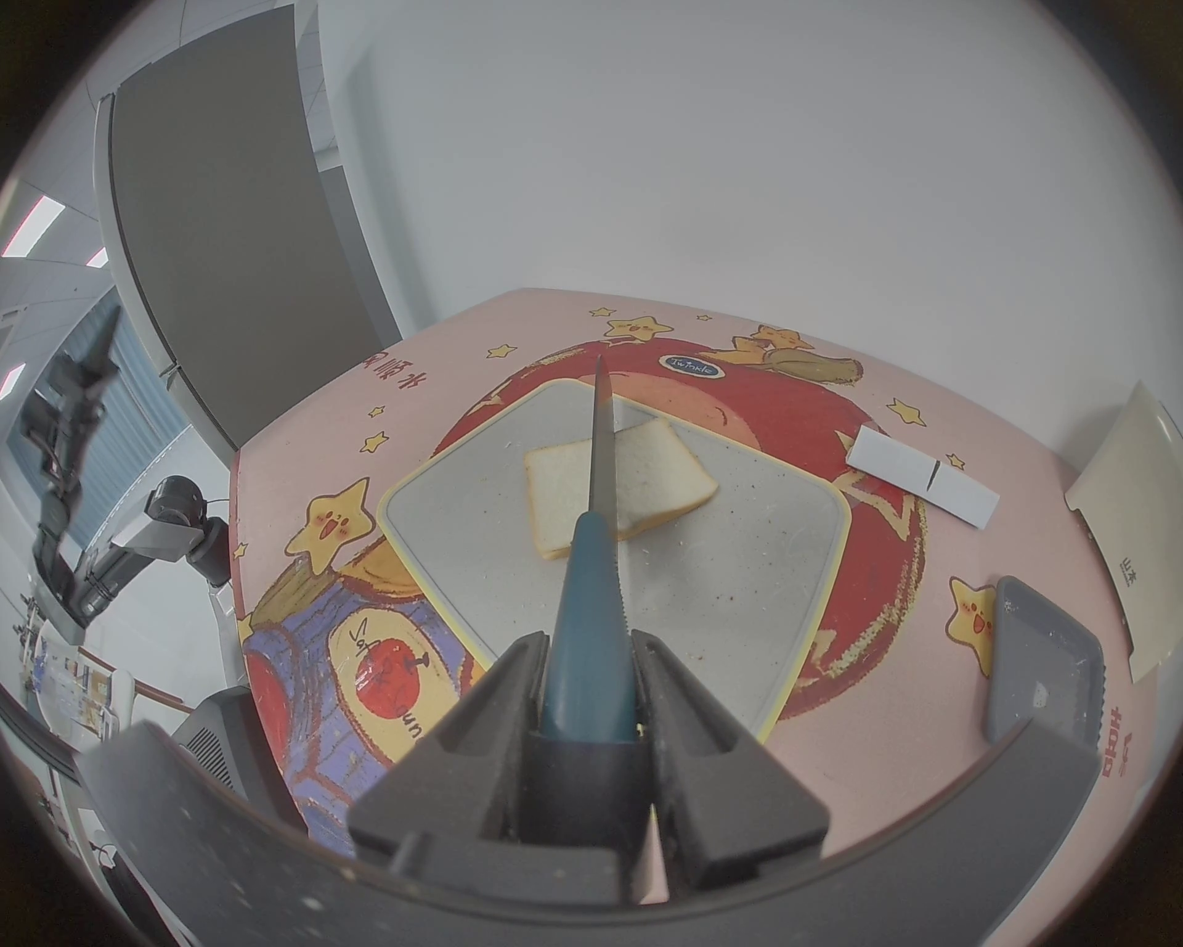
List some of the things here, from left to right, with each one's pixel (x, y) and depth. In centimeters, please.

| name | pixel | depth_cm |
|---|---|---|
| bread slice | [660, 480] | 17.9 |
| gray plastic tray | [738, 586] | 14.2 |

